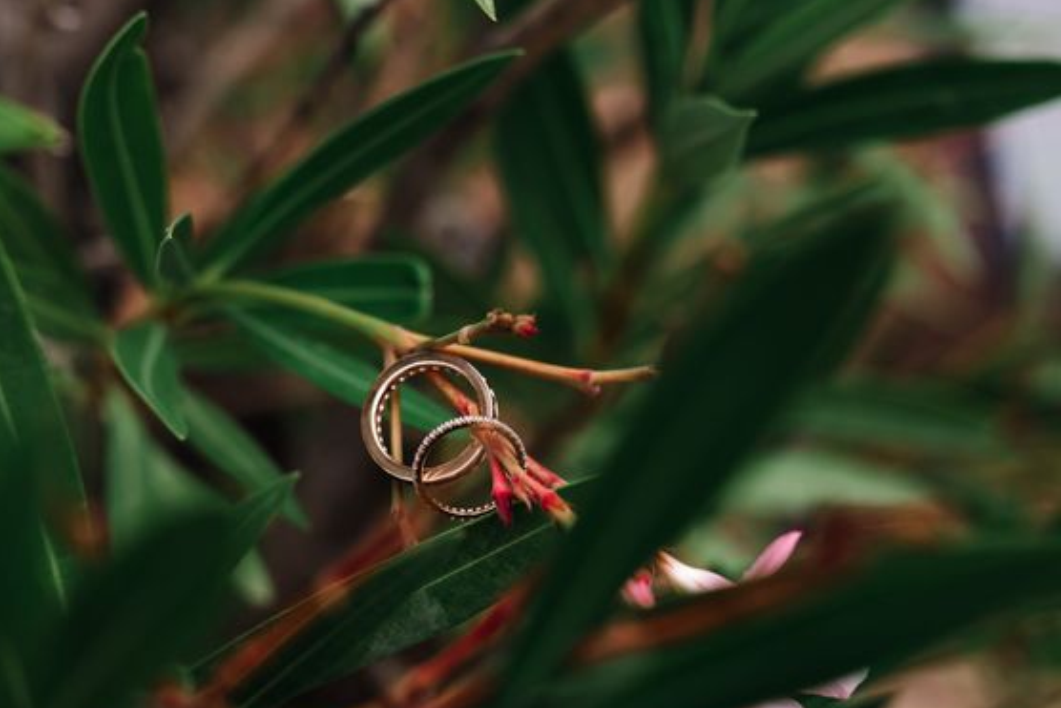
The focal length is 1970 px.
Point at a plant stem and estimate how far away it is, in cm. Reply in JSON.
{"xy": [407, 336], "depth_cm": 33.0}
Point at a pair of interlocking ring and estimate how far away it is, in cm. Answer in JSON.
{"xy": [436, 434], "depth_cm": 32.4}
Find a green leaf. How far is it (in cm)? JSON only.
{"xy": [707, 416], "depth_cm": 24.3}
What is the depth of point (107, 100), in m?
0.36
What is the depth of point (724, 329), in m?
0.24
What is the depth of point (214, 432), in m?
0.43
